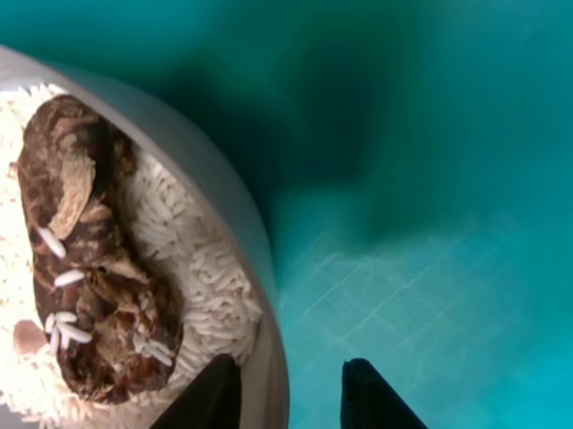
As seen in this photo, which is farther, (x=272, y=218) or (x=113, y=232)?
(x=272, y=218)

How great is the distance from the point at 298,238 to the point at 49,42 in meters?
0.077

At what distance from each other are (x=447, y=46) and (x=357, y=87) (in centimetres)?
2.1

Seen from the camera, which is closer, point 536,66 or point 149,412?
point 536,66

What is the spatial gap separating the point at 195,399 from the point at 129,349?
3.7cm

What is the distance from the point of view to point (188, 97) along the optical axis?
0.111 meters

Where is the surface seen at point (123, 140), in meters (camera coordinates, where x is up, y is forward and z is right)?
(0.016, 0.101, -0.035)

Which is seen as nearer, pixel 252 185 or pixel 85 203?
pixel 85 203

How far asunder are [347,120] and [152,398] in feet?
0.280

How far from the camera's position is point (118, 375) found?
10.7 cm

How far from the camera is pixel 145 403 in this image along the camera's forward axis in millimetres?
120

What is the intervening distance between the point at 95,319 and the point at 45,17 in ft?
0.234

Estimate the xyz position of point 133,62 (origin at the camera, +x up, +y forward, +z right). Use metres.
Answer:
(0.036, 0.110, -0.036)

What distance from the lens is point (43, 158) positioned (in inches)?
3.53

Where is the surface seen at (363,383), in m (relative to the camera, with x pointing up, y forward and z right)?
(-0.029, 0.079, 0.013)

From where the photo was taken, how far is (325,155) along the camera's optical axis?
4.37 inches

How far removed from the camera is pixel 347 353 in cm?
13.1

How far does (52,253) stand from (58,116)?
0.087 feet

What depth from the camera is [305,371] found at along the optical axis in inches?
5.34

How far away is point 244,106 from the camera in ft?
0.359

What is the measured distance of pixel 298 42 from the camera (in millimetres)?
102
